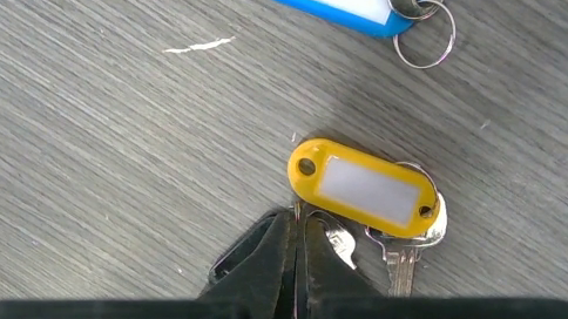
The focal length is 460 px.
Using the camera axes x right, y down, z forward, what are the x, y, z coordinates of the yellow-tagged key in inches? (1.0, 0.3, 5.5)
